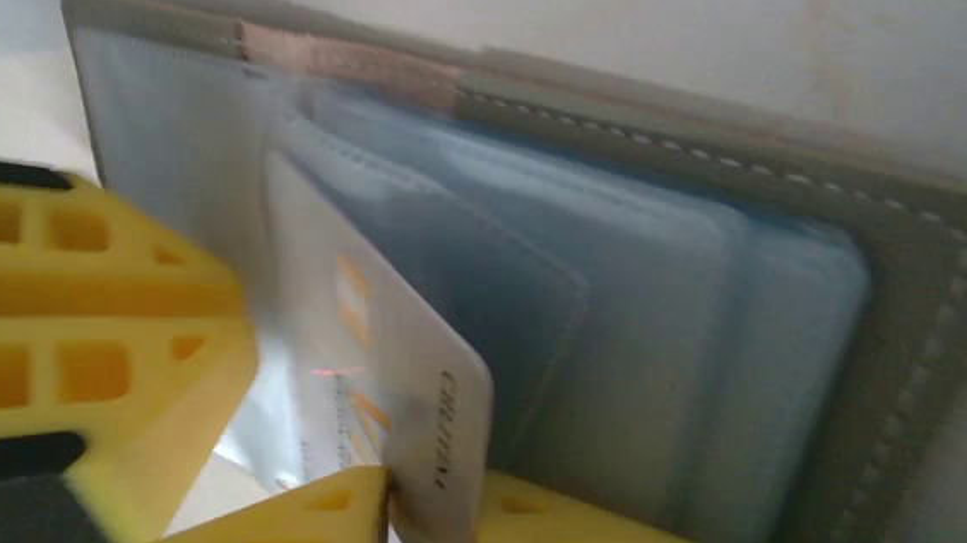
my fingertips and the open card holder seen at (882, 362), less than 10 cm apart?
Yes.

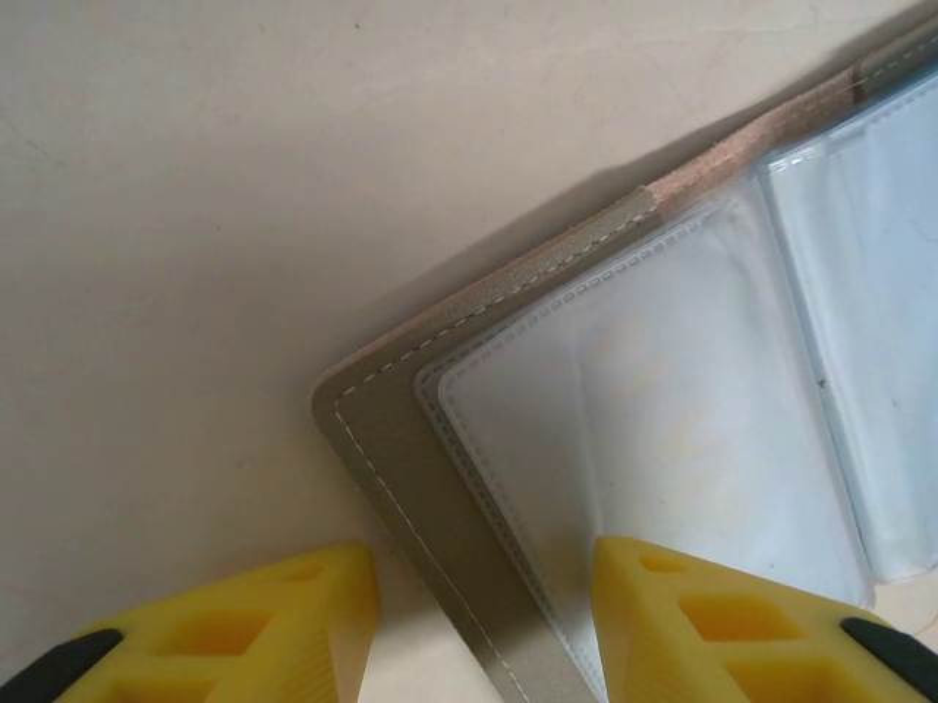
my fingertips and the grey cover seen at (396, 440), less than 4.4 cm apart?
Yes.

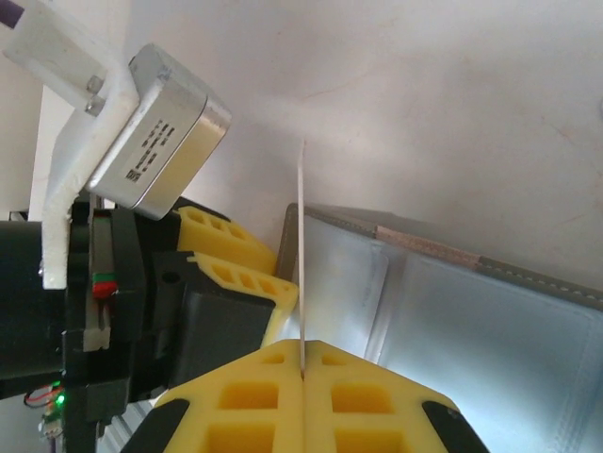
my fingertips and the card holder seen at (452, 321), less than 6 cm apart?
No.

